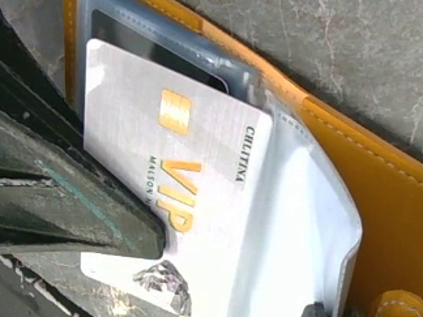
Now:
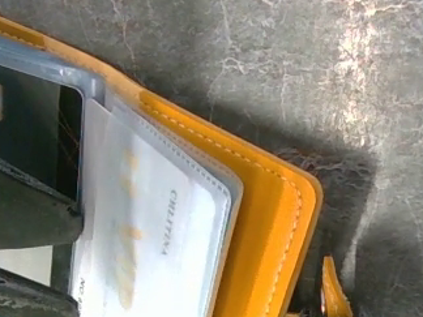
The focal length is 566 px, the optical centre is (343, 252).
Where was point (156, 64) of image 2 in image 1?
[357, 67]
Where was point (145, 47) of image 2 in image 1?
[348, 47]
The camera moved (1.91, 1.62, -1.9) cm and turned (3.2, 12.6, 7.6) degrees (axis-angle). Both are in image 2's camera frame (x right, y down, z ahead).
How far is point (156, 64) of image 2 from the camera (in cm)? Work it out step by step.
Same point in image 1: (357, 67)
Lens distortion: small
Corrected for the turn = (357, 67) rotated by (-3.2, -12.6, -7.6) degrees = (209, 106)
Shift in x = 209 - 156 = 53 px
Pixels from centre = 209 - 343 = -134 px
Depth = (focal length × move right - pixels from centre × move ahead) / shift = (566 × 1.91 - (-134) × (-1.9)) / 53 = (1081.06 - 254.6) / 53 = 826.46 / 53 = 15.6 cm
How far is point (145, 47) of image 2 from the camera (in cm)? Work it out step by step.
Same point in image 1: (348, 47)
Lens distortion: small
Corrected for the turn = (348, 47) rotated by (-3.2, -12.6, -7.6) degrees = (197, 86)
Shift in x = 197 - 145 = 52 px
Pixels from centre = 197 - 343 = -146 px
Depth = (focal length × move right - pixels from centre × move ahead) / shift = (566 × 1.91 - (-146) × (-1.9)) / 52 = (1081.06 - 277.4) / 52 = 803.66 / 52 = 15.5 cm
